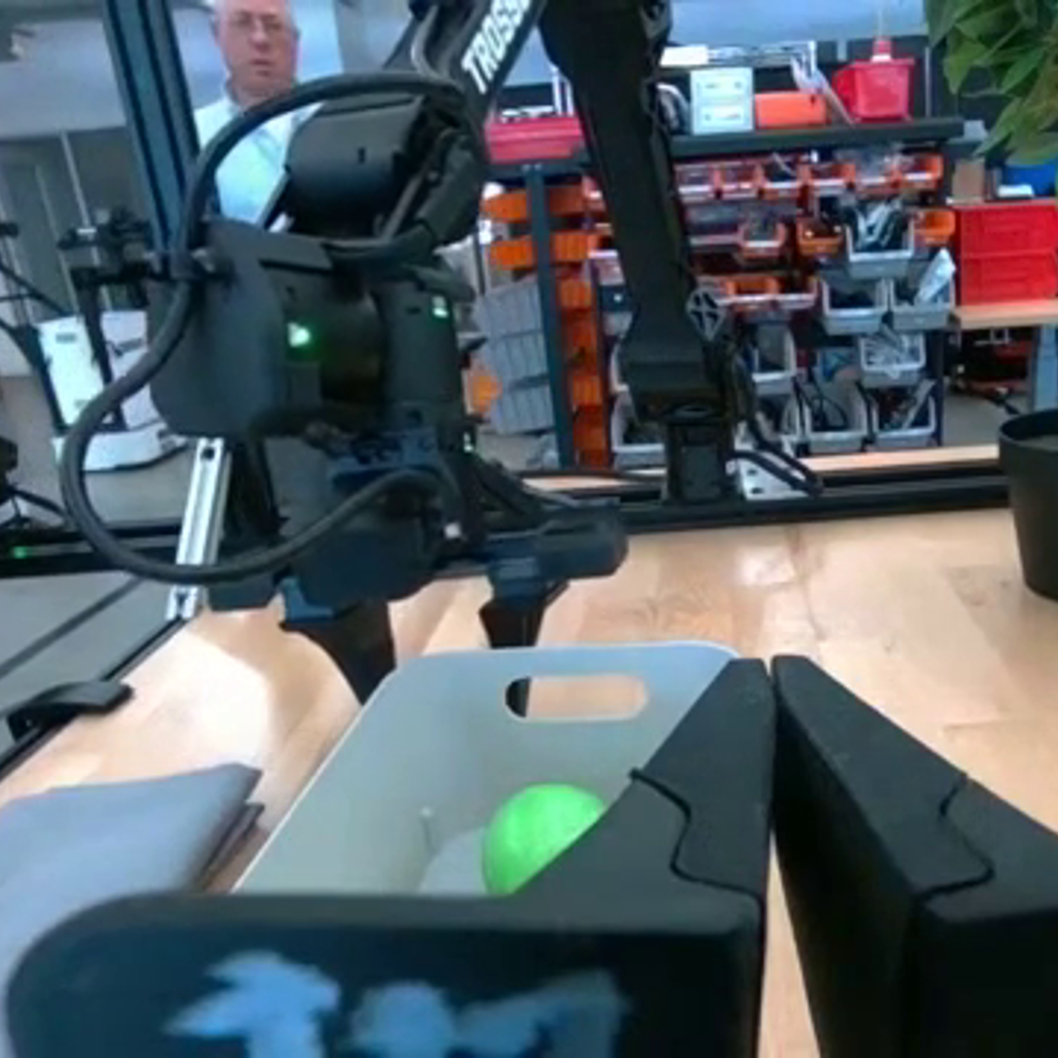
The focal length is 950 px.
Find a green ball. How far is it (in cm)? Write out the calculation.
Pixel: (545, 818)
Edge pixels: (482, 870), (579, 789)
Size in pixels = √((579 - 482)² + (870 - 789)²) = 126 px
Actual size ≈ 4.2 cm
Distance = focal length × actual size / size in pixels = 950 × 4.2 / 126 = 31.7 cm
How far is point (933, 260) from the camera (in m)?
2.241
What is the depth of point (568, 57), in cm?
57.8
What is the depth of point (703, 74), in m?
2.338
